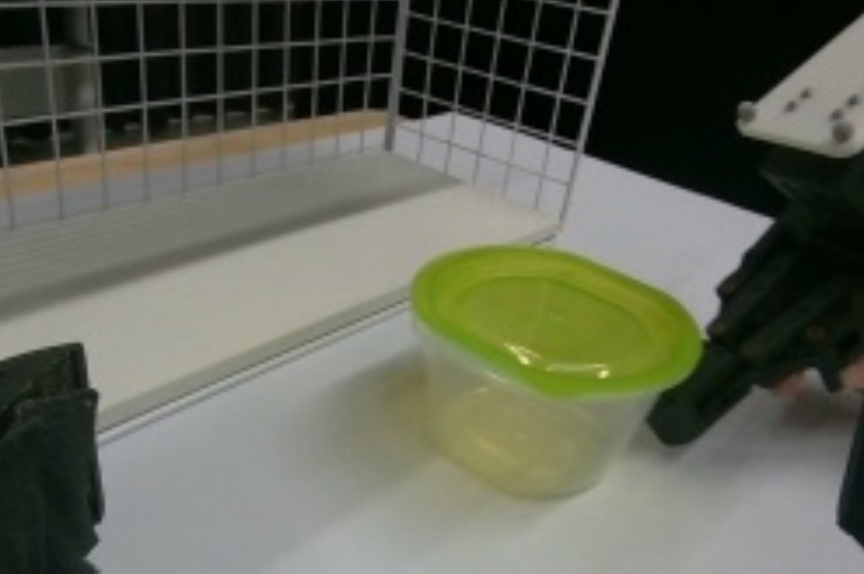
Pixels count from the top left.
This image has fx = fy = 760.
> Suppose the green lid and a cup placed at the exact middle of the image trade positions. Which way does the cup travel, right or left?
right
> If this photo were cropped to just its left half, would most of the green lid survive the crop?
no
